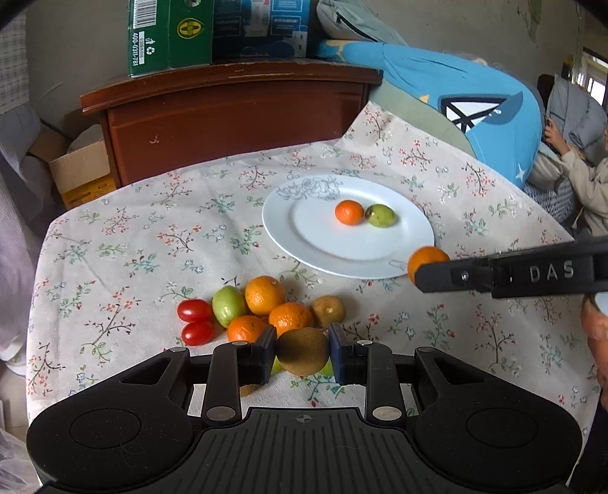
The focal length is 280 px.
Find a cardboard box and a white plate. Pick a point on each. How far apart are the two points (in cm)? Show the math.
Cardboard box: pixel (161, 48), depth ≈ 24.8 cm
White plate: pixel (298, 217), depth ≈ 33.4 cm
Gap across the image ≈ 27.9 cm
Depth gap = 33.4 − 24.8 = 8.6 cm
Distance = √(gap across the image² + depth gap²) = √(27.9² + 8.6²) = 29.2 cm
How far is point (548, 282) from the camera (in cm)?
8.1
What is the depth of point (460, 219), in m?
0.371
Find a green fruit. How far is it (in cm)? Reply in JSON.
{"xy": [228, 304], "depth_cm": 21.5}
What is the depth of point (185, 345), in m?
0.207
